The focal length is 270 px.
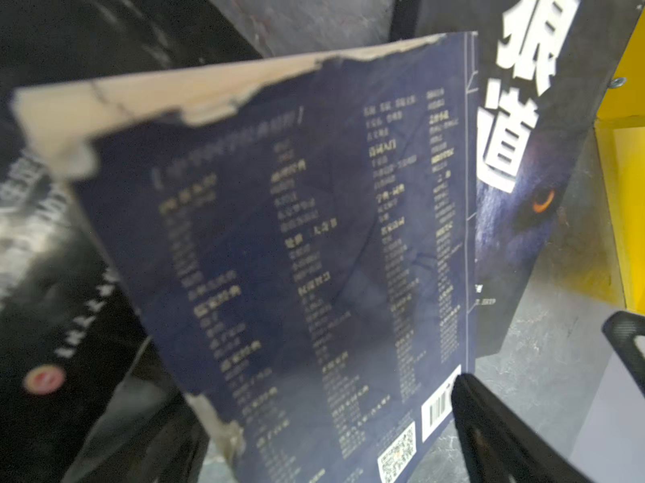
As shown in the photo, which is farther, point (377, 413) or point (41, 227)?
point (377, 413)

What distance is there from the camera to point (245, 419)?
0.077 meters

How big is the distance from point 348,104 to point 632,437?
81.5 centimetres

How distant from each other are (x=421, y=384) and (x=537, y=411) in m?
0.326

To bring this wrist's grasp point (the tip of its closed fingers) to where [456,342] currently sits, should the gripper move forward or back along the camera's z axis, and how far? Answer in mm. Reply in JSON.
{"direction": "forward", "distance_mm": 44}

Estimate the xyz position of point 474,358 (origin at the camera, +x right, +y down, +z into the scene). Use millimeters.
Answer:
(89, 64, 158)

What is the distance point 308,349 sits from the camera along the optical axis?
0.084 metres

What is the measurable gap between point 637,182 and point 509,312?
0.298 metres

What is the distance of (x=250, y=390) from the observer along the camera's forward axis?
0.075 m

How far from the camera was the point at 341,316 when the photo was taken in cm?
8.8

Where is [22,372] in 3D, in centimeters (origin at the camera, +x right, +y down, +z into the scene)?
(-6.6, 2.7, 6.1)

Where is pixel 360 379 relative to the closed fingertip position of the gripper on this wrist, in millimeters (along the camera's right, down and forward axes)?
(13, -2, 6)

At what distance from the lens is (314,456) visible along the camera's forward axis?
0.318 ft

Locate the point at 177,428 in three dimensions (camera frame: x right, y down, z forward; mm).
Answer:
(-39, 48, 76)

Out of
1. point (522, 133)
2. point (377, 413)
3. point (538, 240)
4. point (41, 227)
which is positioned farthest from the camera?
point (538, 240)

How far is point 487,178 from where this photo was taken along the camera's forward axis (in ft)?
0.447

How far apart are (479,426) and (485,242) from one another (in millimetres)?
98

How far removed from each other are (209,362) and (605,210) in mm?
434

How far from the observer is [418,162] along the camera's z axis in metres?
0.092

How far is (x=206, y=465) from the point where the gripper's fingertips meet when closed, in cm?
5.4

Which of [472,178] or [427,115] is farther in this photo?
[472,178]

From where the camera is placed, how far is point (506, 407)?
7.5 cm

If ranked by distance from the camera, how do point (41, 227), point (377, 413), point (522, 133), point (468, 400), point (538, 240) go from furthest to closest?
1. point (538, 240)
2. point (522, 133)
3. point (377, 413)
4. point (468, 400)
5. point (41, 227)

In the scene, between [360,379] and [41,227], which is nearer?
[41,227]

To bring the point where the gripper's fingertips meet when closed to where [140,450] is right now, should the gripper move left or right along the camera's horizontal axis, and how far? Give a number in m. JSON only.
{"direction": "left", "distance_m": 0.043}

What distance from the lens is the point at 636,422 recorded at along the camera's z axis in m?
0.505
